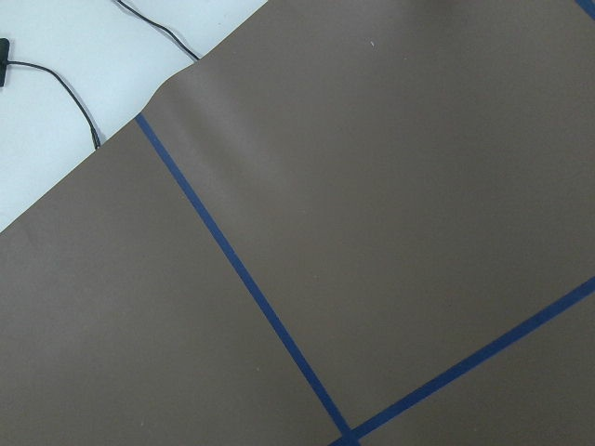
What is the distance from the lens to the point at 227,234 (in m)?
0.45

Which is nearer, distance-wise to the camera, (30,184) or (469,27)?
(469,27)

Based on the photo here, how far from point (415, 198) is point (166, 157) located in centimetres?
26.2

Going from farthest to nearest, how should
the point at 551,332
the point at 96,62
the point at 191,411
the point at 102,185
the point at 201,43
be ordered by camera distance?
1. the point at 96,62
2. the point at 201,43
3. the point at 102,185
4. the point at 191,411
5. the point at 551,332

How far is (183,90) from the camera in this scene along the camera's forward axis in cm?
46.2

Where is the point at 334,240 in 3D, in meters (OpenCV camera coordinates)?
(0.036, 0.015, 0.418)

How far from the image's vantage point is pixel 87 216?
1.592 feet

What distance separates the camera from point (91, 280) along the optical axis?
0.48 meters

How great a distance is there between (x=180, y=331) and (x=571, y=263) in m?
0.38

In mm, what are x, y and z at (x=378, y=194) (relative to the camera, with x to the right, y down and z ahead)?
(77, -29, 410)

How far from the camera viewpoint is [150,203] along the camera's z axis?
467 millimetres

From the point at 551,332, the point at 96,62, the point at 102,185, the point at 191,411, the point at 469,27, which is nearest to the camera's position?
the point at 551,332

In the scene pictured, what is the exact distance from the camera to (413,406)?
39.3cm

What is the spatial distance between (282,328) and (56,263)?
0.28 metres

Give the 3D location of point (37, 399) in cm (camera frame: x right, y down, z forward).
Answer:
(-29.7, 20.0, 49.1)

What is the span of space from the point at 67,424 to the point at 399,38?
1.772ft

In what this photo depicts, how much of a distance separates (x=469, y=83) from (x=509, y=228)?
13.7cm

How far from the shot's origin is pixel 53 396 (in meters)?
0.49

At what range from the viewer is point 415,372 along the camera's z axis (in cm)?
39.4

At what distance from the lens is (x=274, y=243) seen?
0.43 m

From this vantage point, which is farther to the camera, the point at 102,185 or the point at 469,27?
the point at 102,185

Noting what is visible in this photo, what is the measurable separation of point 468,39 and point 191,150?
11.48 inches

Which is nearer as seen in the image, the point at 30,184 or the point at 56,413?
the point at 56,413
